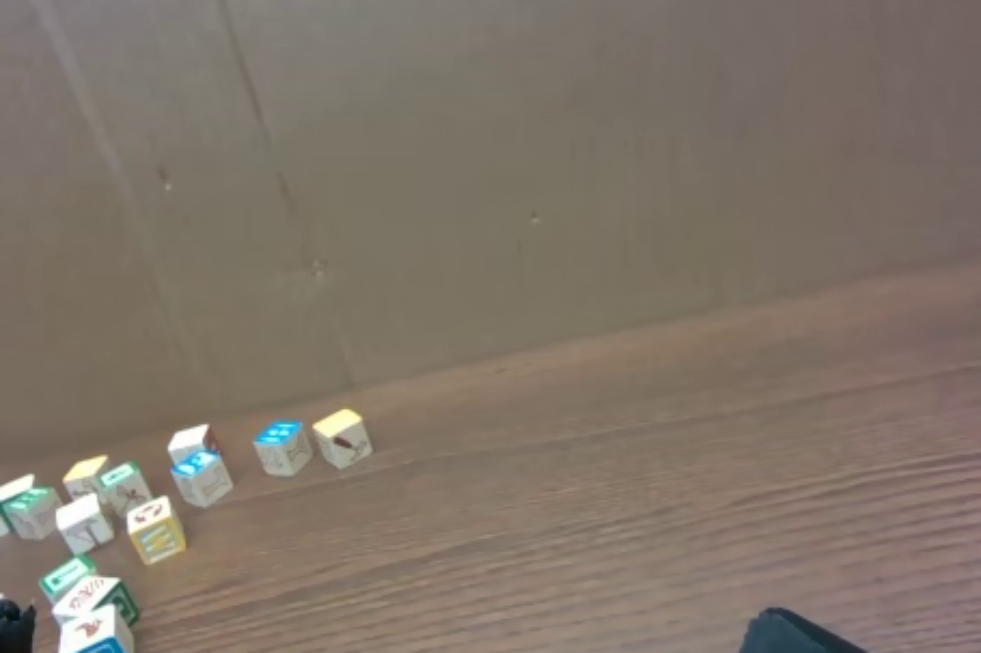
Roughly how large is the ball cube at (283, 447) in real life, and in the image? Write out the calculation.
Real size ~ 4.2 cm
Endpoints: (273, 422), (293, 472)
Size in the image = sqrt((293 - 273)**2 + (472 - 422)**2) = 54 px
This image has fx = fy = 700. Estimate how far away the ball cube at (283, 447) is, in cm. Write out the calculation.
Depth = focal length * real size / size in the image = 700 * 4.2 / 54 = 54.4 cm
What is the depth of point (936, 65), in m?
0.497
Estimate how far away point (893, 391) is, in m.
0.422
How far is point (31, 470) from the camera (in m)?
0.706
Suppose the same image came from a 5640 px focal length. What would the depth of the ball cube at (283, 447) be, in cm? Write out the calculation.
Depth = focal length * real size / size in the image = 5640 * 4.2 / 54 = 438.7 cm
